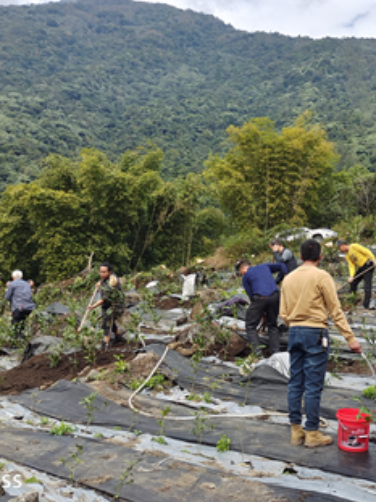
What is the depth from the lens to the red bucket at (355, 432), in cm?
326.2
